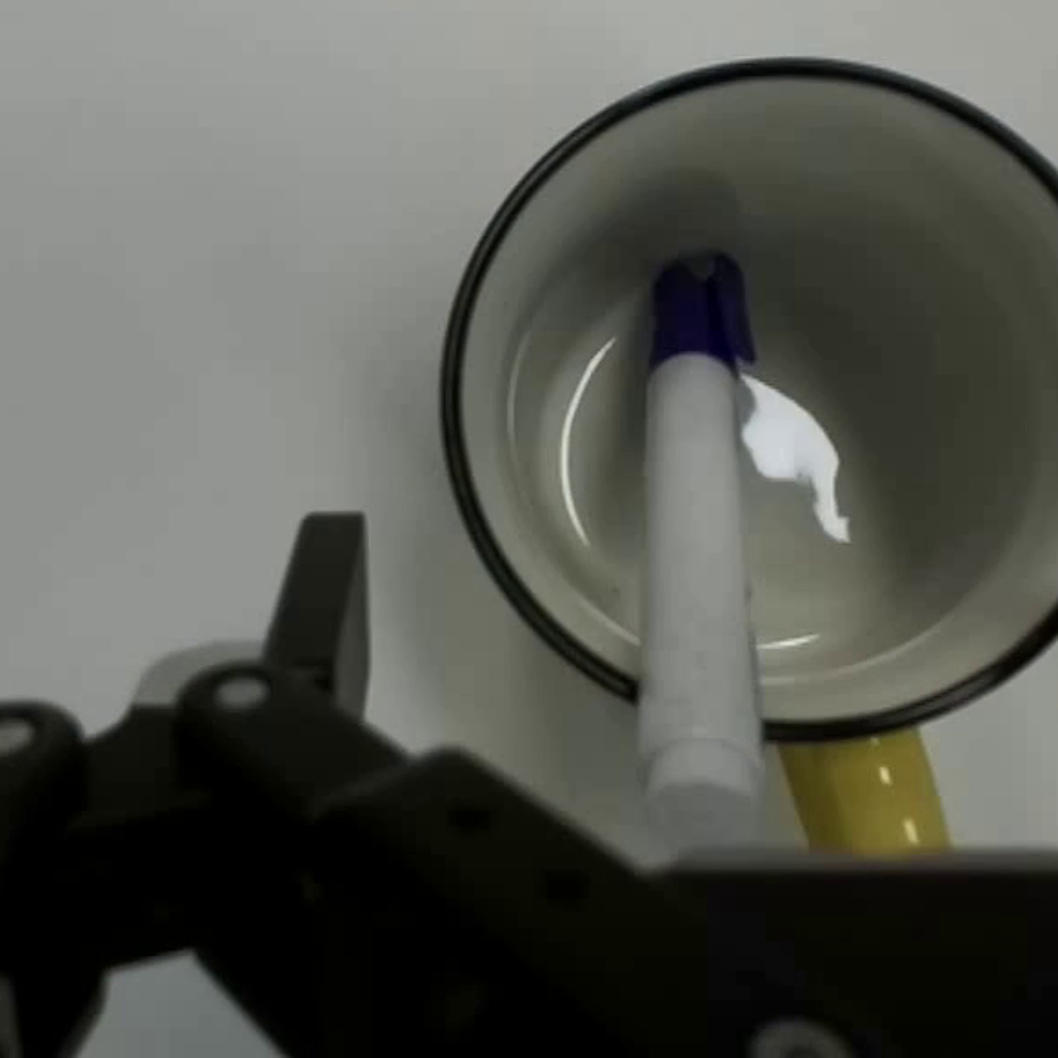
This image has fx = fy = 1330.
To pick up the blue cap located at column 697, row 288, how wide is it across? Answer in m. Around 0.016 m.
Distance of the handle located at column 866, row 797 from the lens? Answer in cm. Around 17.9 cm.
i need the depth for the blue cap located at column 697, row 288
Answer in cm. Around 23.3 cm.
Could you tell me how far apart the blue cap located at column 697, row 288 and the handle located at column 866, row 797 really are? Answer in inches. Around 3.6 in.
